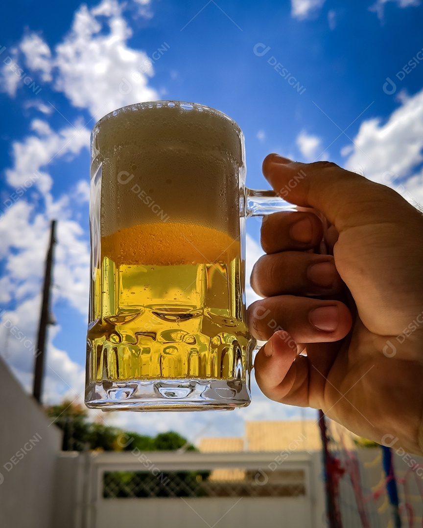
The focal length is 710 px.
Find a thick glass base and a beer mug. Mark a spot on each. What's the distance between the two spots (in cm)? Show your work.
Thick glass base: pixel (167, 395), depth ≈ 29.2 cm
Beer mug: pixel (170, 259), depth ≈ 29.5 cm
Difference in the image plane ≈ 5.6 cm
Depth difference = 29.5 - 29.2 = 0.3 cm
Straight-line distance = sqrt(difference in the image plane^2 + depth difference^2) = sqrt(5.6^2 + 0.3^2) = 5.6 cm
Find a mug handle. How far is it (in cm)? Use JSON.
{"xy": [275, 206], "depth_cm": 31.8}
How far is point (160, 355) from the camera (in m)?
0.293
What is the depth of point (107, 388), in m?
0.294
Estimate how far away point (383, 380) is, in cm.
31.5
